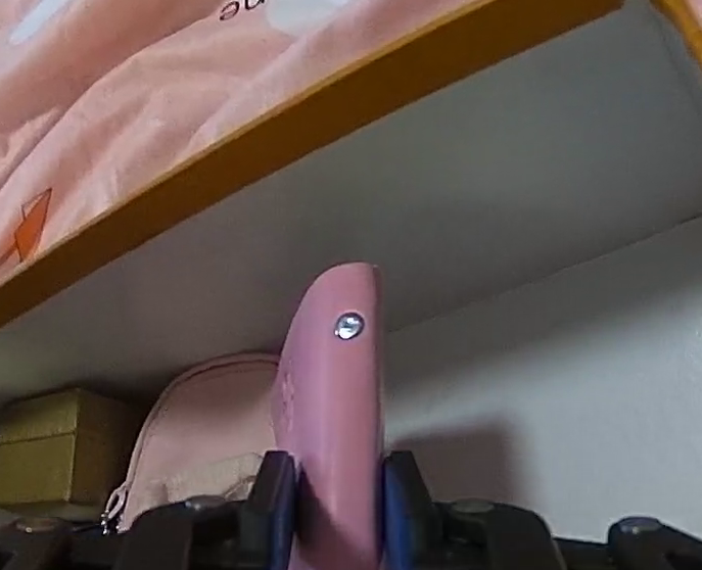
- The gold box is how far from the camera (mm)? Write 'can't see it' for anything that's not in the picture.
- Close to 266 mm.
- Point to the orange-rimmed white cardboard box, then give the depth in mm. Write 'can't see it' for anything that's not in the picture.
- can't see it
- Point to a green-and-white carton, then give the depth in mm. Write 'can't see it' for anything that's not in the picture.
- can't see it
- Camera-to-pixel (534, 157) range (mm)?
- I'd say 182 mm.
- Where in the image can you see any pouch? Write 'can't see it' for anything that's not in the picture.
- (205, 420)
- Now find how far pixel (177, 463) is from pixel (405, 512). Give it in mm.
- Roughly 168 mm in a straight line.
